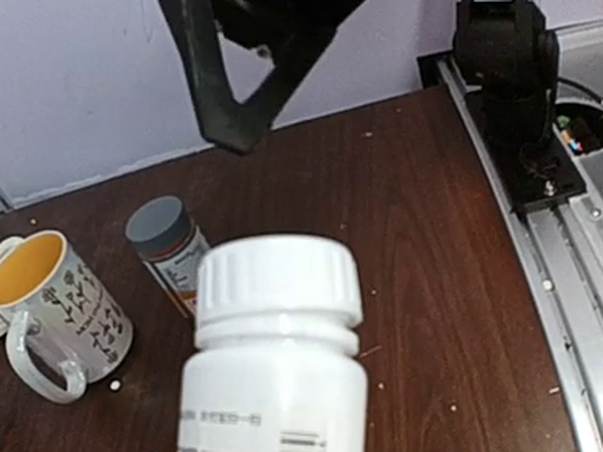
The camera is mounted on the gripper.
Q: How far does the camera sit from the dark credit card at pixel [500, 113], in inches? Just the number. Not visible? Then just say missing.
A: missing
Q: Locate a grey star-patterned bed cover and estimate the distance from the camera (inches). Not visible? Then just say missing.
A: missing
Q: Measure how much further back the point at [122, 307] is relative to the point at [277, 102]. I need it in inches. Just the number.
A: 13.9
Q: For this image, determine the depth of the point at [83, 342]. I need it in inches. Just the number.
A: 16.6
Q: distance camera the grey-capped bottle at pixel [166, 247]
I need it in inches. Just the number. Not visible? Then just say missing.
A: 16.1
